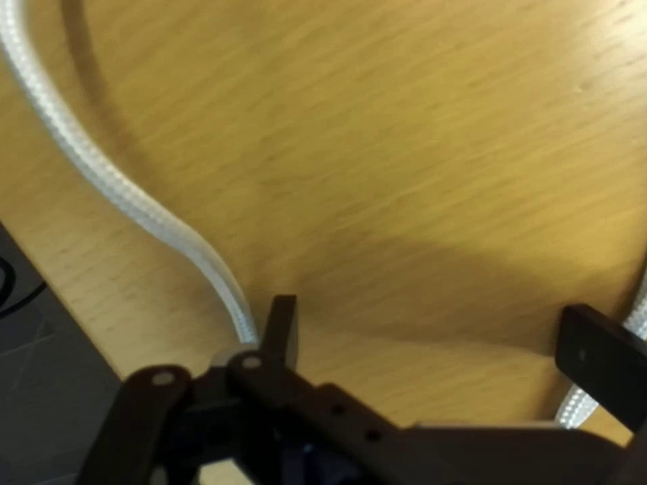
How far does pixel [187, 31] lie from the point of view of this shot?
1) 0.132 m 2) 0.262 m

1

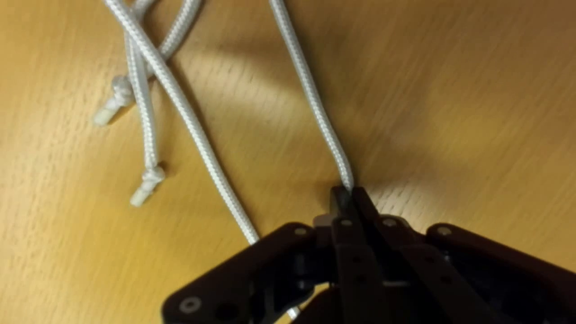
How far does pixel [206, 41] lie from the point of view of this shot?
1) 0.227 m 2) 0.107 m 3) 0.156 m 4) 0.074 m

3

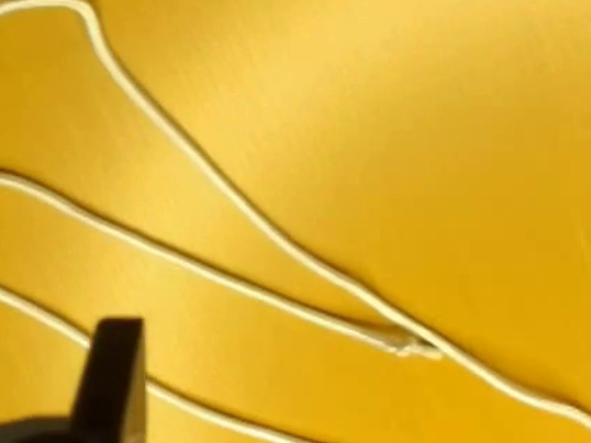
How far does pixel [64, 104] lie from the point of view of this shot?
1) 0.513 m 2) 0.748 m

1

